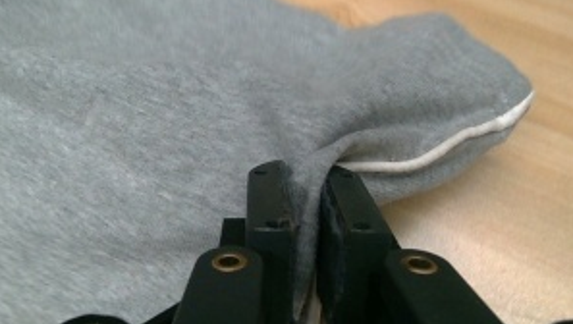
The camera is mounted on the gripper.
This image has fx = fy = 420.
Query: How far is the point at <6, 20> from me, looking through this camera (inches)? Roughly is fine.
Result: ~7 in.
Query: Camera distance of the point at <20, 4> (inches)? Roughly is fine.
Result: ~7 in.
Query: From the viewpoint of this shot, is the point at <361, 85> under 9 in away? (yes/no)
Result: Yes.
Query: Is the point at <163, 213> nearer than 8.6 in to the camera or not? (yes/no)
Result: Yes.
